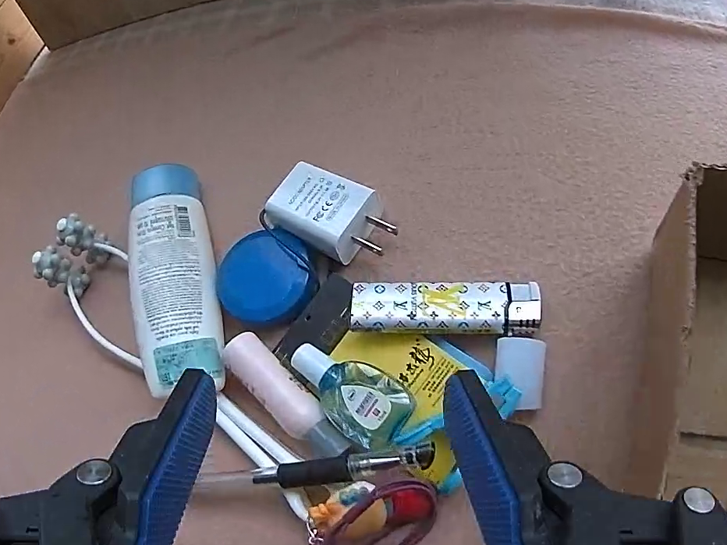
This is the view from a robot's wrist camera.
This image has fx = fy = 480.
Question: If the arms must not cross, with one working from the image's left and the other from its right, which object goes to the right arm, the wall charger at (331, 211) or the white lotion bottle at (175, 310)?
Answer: the wall charger

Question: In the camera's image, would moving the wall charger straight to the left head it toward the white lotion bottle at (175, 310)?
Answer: yes

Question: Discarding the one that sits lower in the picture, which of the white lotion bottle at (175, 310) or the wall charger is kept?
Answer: the wall charger

